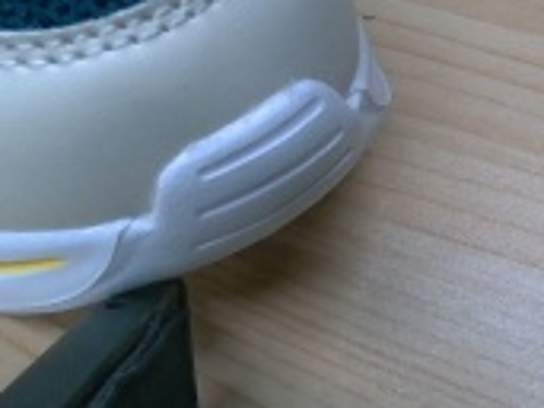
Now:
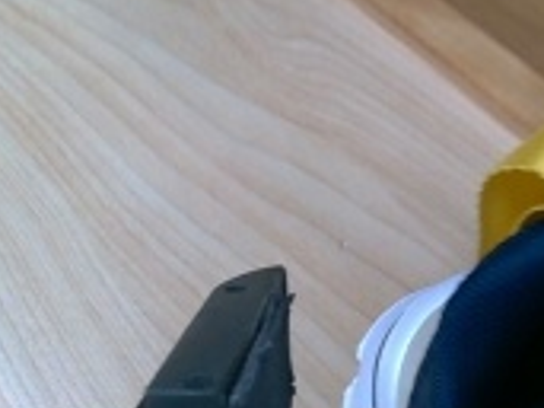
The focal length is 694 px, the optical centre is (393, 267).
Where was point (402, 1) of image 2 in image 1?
out of view
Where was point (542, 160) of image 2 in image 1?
out of view
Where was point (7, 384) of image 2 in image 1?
out of view
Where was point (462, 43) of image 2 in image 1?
out of view
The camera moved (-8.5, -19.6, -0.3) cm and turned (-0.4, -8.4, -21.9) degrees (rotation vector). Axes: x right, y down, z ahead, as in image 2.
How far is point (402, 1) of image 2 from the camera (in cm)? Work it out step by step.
Same point in image 1: out of view, so can't triangulate
Depth by eye ≈ 27.4 cm
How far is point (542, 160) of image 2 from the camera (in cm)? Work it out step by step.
Same point in image 1: out of view, so can't triangulate
Depth by eye ≈ 10.5 cm
